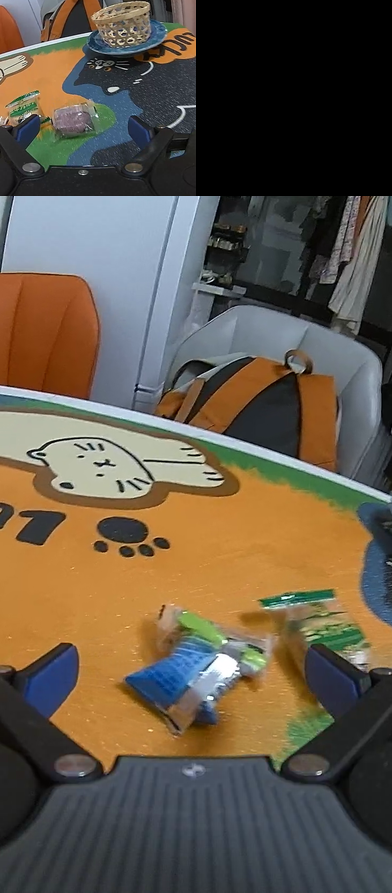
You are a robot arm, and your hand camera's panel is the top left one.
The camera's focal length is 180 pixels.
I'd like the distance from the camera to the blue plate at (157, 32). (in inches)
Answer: Somewhere near 11.7in.
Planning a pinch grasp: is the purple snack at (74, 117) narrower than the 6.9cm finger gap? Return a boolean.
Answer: true
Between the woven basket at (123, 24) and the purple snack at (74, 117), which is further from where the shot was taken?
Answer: Farther: the woven basket
